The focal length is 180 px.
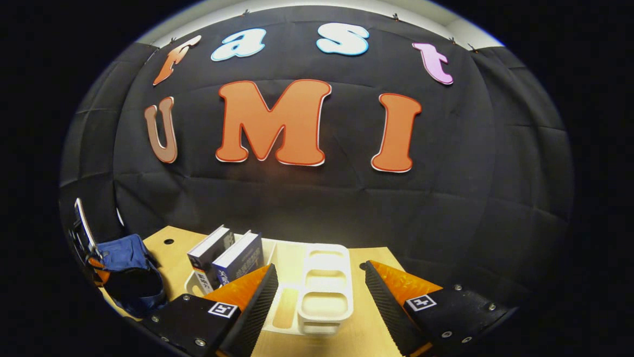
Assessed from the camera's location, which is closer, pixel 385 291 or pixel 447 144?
pixel 385 291

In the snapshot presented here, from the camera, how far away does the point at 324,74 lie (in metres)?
0.429

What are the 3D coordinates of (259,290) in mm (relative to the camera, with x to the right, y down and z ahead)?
(-39, 86, 91)

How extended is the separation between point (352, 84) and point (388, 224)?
1.774ft

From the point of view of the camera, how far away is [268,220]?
0.572 metres

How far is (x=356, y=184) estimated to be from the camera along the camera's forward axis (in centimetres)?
52.7

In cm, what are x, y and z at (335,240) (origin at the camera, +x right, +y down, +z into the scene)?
(6.8, 25.3, 59.1)

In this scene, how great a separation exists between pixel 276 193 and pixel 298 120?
0.852 feet

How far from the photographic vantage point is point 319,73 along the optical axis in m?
0.428

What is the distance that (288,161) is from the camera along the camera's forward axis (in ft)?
1.638

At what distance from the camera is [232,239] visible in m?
0.358

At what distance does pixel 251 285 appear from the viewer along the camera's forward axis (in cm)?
9.8

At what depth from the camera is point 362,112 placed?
18.22 inches

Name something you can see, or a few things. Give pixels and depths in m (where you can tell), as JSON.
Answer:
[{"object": "schoolbag", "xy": [127, 276]}, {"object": "bookshelf", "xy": [324, 281], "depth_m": 0.302}, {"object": "black cloth wall", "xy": [313, 206], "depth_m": 0.553}]

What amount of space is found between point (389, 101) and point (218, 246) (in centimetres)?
62.0

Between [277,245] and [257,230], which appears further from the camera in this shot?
[257,230]

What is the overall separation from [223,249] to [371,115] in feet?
1.804
